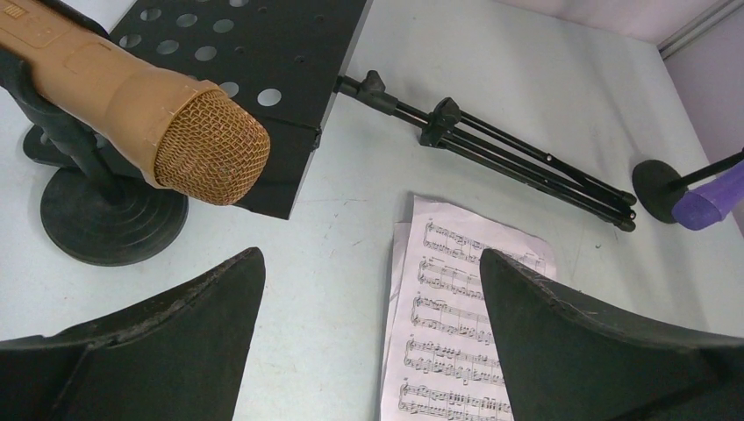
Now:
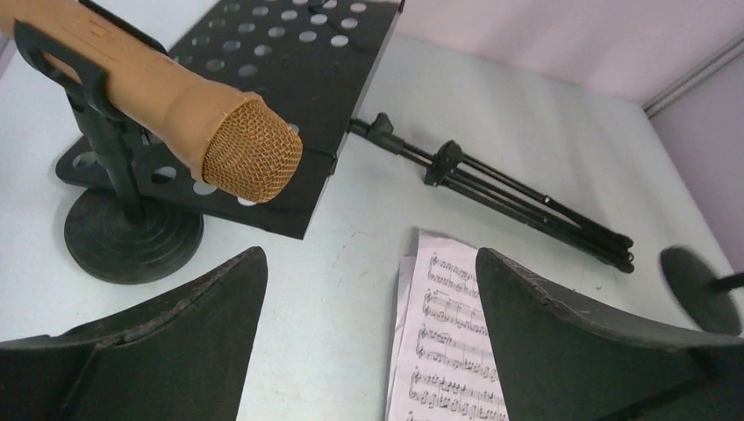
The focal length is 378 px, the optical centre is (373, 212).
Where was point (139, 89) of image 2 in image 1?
[72, 82]
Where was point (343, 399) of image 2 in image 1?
[338, 369]
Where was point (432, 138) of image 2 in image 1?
[430, 92]
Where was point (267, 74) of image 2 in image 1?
[244, 30]
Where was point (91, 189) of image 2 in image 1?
[63, 168]
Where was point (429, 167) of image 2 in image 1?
[424, 127]
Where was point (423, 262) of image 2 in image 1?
[418, 229]
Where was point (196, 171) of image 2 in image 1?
[149, 176]
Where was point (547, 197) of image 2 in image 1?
[549, 156]
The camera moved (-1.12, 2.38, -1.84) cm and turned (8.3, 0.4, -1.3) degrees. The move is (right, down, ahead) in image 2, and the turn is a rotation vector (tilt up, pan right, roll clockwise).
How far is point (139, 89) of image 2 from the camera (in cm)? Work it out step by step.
Match in image 1: (72, 82)
Lens distortion: small
Without the rotation = (72, 82) rotated by (-8.3, -0.4, 1.3) degrees = (82, 134)
Shift in x = 82 - 139 = -57 px
Pixels from centre = 82 - 373 = -291 px
Depth = (focal length * move right - pixels from centre * move ahead) / shift = (378 * (-1.12) - (-291) * (-1.84)) / (-57) = (-423.36 - 535.44) / (-57) = -958.8 / (-57) = 16.8 cm
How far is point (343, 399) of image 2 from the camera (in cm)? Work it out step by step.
Match in image 1: (338, 369)
Lens distortion: small
Without the rotation = (338, 369) rotated by (-8.3, -0.4, 1.3) degrees = (328, 437)
Shift in y = 437 - 399 = 38 px
Pixels from centre = 437 - 212 = 225 px
Depth = (focal length * move down - pixels from centre * move ahead) / shift = (378 * 2.38 - 225 * (-1.84)) / 38 = (899.64 - (-414)) / 38 = 1313.64 / 38 = 34.6 cm
